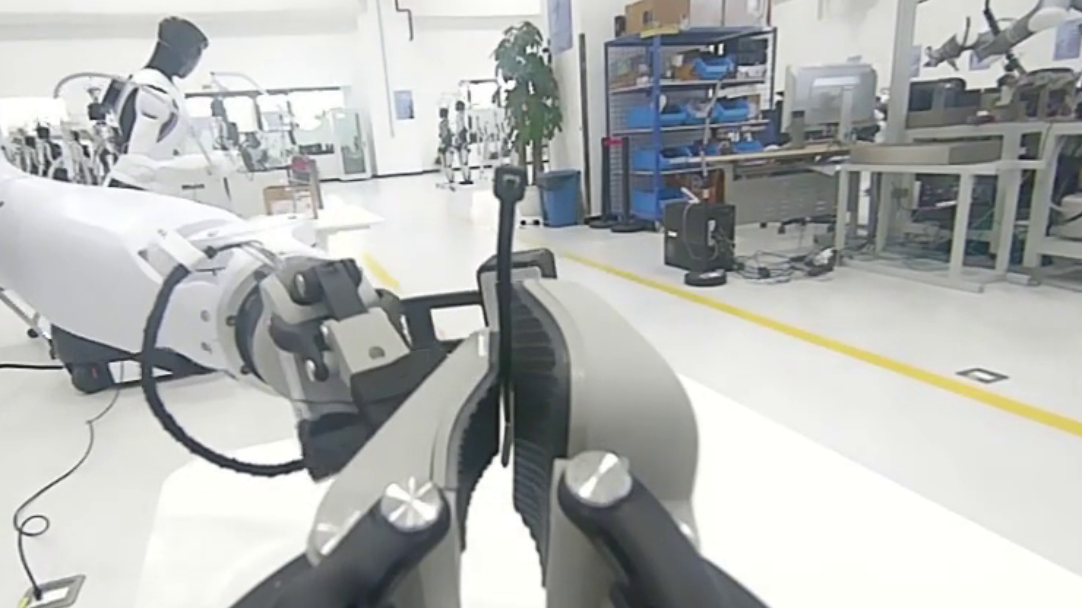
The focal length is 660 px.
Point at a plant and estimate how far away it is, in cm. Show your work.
Location: (527, 82)
Edge pixels: (518, 24), (541, 173)
Span in the image = sqrt((541 - 518)**2 + (173 - 24)**2) = 151 px
True span ~ 127.3 cm
Depth = focal length * true span / span in the image = 660 * 127.3 / 151 = 556.4 cm
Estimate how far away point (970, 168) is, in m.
3.30
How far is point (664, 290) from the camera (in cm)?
366.9
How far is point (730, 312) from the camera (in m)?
3.22
